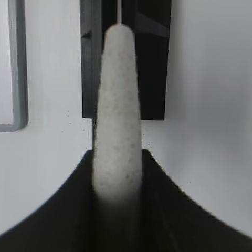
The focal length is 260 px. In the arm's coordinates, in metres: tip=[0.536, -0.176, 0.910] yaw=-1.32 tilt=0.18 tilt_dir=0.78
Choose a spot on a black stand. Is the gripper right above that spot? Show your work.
Black stand: pixel (152, 78)
Spot straight below the gripper: (118, 170)
Offset right in the image ≈ 0.022 m
Offset up in the image ≈ 0.027 m
Image right, in the arm's axes = (cos(yaw), sin(yaw)) = (cos(-1.32), sin(-1.32)) = (0.248, -0.969)
Image up, in the arm's axes = (-sin(yaw), cos(yaw)) = (0.969, 0.248)
Move = offset right × image right + offset up × image up = 0.022 × (0.248, -0.969) + 0.027 × (0.969, 0.248) = (0.032, -0.015) m
Target = tip + move = (0.536, -0.176) + (0.032, -0.015) = (0.568, -0.191) m
Distance to move = √(0.032² + (-0.015)²) = 0.035 m
Lined up (within 0.02 m)? 0.035 ≥ 0.02, so no
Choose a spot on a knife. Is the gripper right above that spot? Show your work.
Knife: pixel (115, 100)
Spot straight below the gripper: (118, 170)
Offset right in the image ≈ 0.000 m
Offset up in the image ≈ 0.037 m
Image right, in the arm's axes = (cos(yaw), sin(yaw)) = (cos(-1.32), sin(-1.32)) = (0.248, -0.969)
Image up, in the arm's axes = (-sin(yaw), cos(yaw)) = (0.969, 0.248)
Move = offset right × image right + offset up × image up = 0.000 × (0.248, -0.969) + 0.037 × (0.969, 0.248) = (0.036, 0.009) m
Target = tip + move = (0.536, -0.176) + (0.036, 0.009) = (0.572, -0.167) m
Distance to move = √(0.036² + 0.009²) = 0.037 m
Lined up (within 0.02 m)? 0.037 ≥ 0.02, so no
